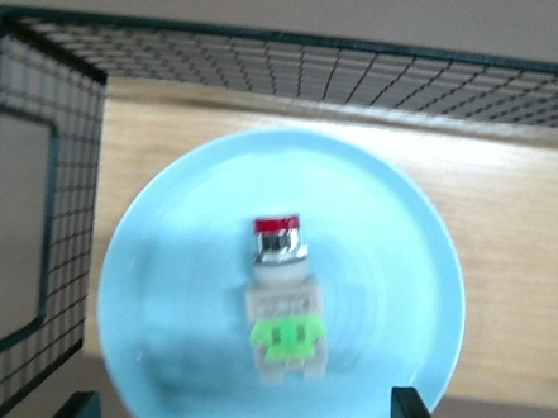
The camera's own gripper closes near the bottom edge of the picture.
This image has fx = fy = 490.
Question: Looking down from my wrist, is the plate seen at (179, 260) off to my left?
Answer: yes

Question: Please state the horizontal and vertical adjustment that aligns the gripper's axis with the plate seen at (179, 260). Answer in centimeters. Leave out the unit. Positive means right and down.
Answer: [-4.4, -2.9]

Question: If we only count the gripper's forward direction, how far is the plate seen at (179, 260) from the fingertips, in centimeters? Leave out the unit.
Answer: 10.2

